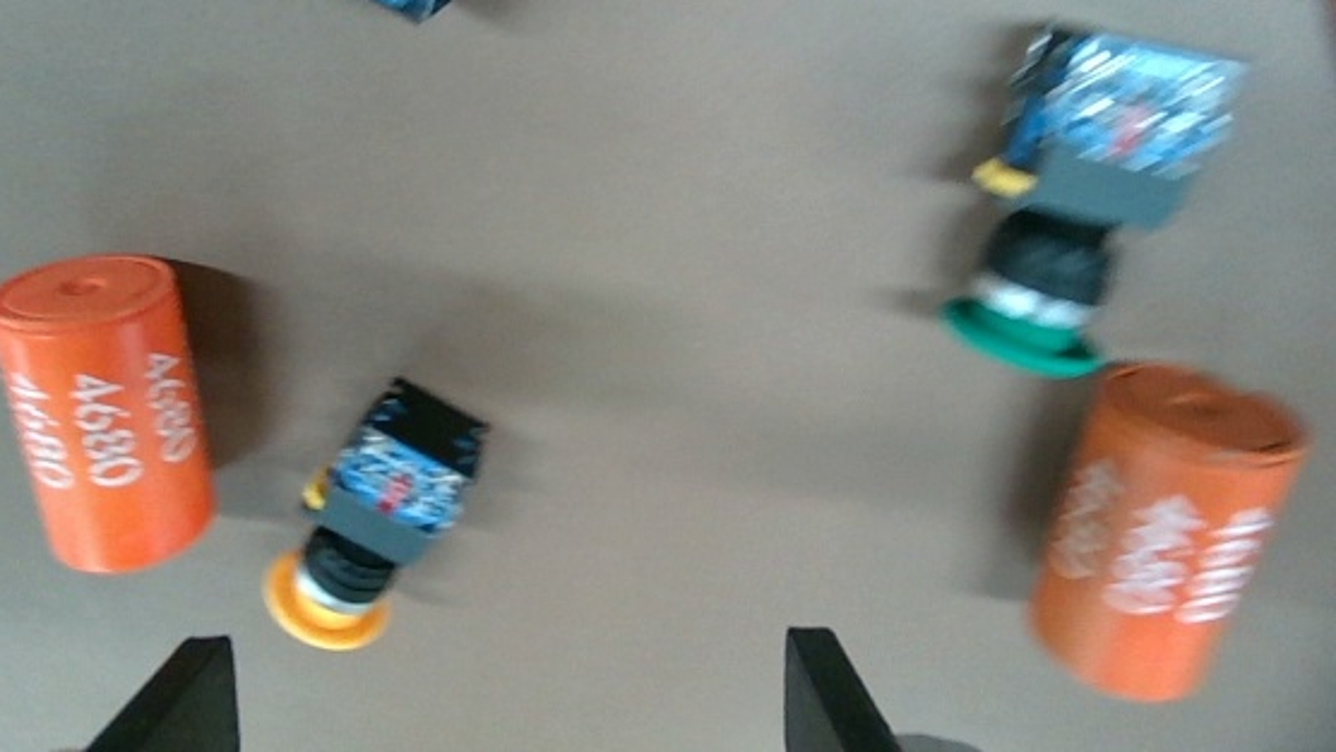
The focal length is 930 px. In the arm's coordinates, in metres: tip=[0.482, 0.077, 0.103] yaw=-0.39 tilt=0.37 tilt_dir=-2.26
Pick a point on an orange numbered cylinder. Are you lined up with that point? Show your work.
Orange numbered cylinder: at (1169, 529)
Going straight down, the gripper lands at: (582, 346)
Offset right in the image ≈ 0.149 m
Offset up in the image ≈ -0.026 m
Image right, in the arm's axes = (cos(yaw), sin(yaw)) = (cos(-0.39), sin(-0.39)) = (0.925, -0.380)
Image up, in the arm's axes = (-sin(yaw), cos(yaw)) = (0.380, 0.925)
Move = offset right × image right + offset up × image up = 0.149 × (0.925, -0.380) + (-0.026) × (0.380, 0.925) = (0.128, -0.081) m
New position = tip + move = (0.482, 0.077) + (0.128, -0.081) = (0.610, -0.004) m
Distance to move = √(0.128² + (-0.081)²) = 0.151 m
Lined up (within 0.02 m)? 0.151 ≥ 0.02, so no
